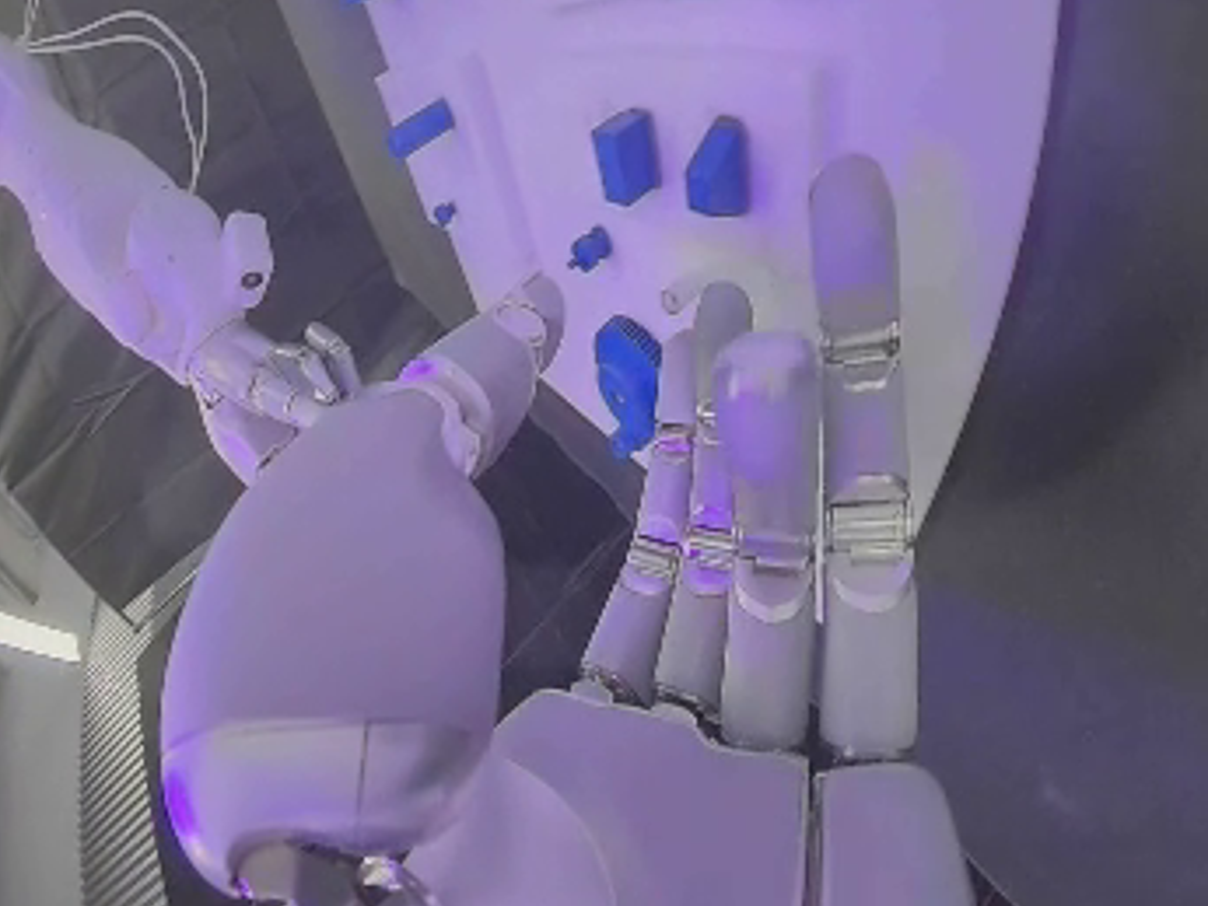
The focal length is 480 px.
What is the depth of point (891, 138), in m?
0.088
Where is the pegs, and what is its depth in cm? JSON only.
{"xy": [719, 169], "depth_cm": 11.7}
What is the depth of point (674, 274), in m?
0.178
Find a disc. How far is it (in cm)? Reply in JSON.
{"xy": [625, 376], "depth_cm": 22.1}
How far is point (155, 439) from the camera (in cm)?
90.2
